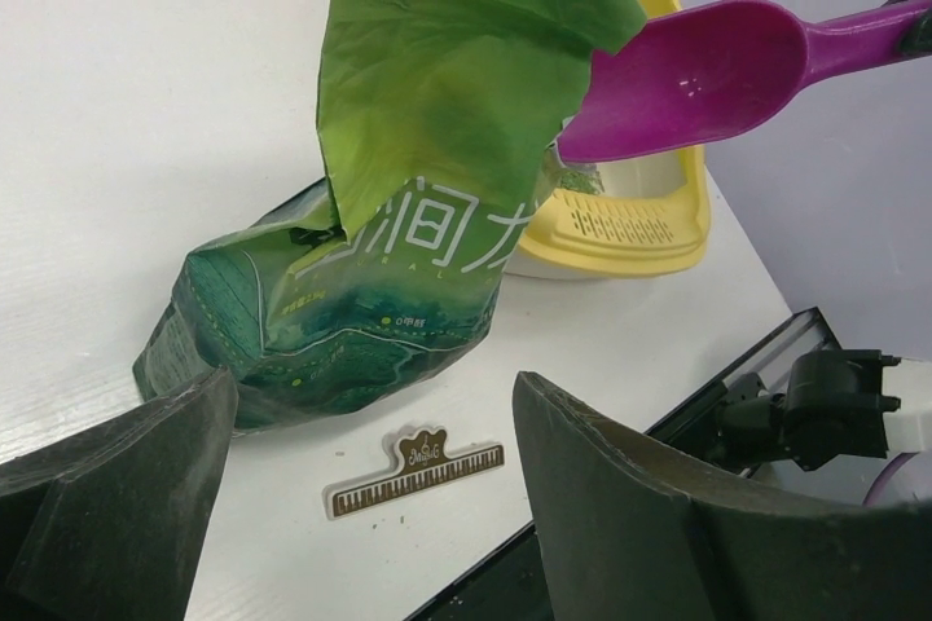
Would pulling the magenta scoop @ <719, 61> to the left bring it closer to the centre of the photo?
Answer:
yes
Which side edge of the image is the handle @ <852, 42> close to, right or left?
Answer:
right
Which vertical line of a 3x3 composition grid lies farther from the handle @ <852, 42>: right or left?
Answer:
left
